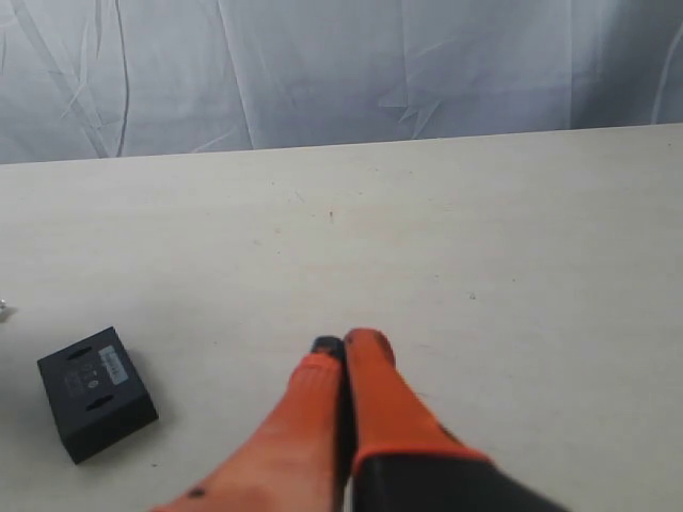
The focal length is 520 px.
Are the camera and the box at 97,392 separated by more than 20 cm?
Yes.
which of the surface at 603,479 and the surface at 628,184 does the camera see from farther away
The surface at 628,184 lies farther out.
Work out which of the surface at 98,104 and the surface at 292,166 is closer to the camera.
The surface at 292,166 is closer.
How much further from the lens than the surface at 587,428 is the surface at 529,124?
Around 46.6 cm, I think.
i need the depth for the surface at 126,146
About 88.6 cm from the camera.
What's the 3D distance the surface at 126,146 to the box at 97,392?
That's roughly 63.8 cm.
